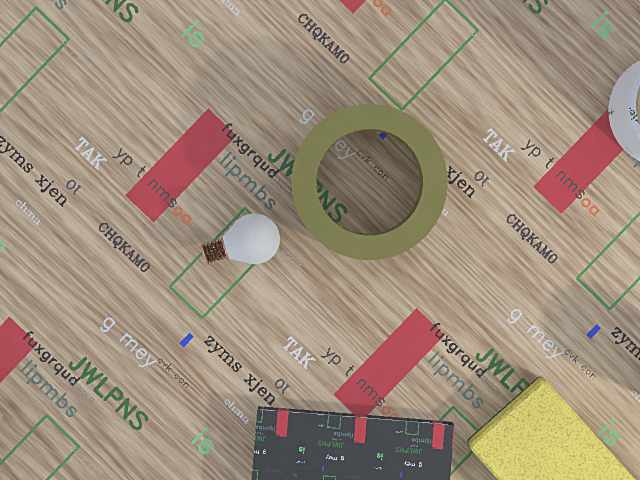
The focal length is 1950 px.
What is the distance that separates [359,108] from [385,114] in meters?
0.019

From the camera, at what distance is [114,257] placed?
1437 mm

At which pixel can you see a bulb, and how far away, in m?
[245, 241], 1.401 m

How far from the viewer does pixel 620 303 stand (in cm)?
143.8

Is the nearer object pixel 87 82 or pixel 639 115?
pixel 639 115

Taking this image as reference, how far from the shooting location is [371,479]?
1420mm

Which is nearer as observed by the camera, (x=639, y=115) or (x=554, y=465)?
(x=639, y=115)

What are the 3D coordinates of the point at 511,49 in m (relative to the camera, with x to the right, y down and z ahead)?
(0.140, -0.140, 1.432)

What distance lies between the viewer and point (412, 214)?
1388 millimetres

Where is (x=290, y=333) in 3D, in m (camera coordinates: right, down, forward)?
(-0.022, 0.069, 1.439)

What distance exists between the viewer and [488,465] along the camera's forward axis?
1.413m

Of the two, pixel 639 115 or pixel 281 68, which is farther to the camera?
pixel 281 68

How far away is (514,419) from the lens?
141.2 centimetres

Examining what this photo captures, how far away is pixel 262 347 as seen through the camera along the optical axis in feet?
4.722

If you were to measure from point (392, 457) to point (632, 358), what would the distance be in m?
0.192

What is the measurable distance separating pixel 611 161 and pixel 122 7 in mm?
376

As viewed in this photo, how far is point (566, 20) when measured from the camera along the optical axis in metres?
1.432

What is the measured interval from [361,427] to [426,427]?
4.7 centimetres
